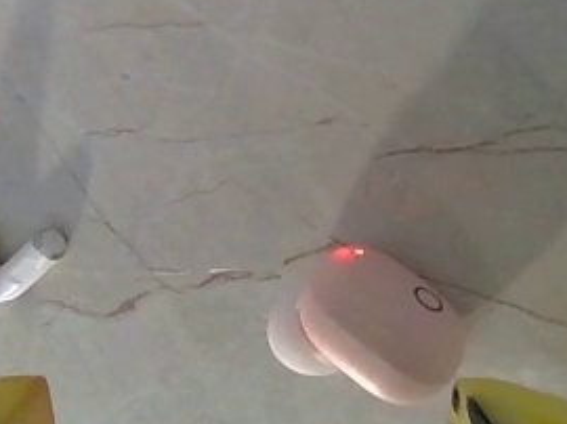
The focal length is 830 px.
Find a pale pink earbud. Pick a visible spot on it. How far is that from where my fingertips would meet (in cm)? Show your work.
Where the fingertips would meet: pixel (251, 421), depth ≈ 9.3 cm
Pale pink earbud: pixel (366, 318), depth ≈ 10.4 cm
Forward = object depth - fingertip depth = 10.4 - 9.3 = 1.1 cm
Right of the fingertips ≈ 1.5 cm
Down from the fingertips ≈ -0.9 cm
Total distance = sqrt(forward^2 + right^2 + down^2) = sqrt(1.1^2 + 1.5^2 + (-0.9)^2) = 2.1 cm
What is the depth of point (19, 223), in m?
0.155
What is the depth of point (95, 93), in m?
0.136
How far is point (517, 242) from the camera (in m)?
0.100
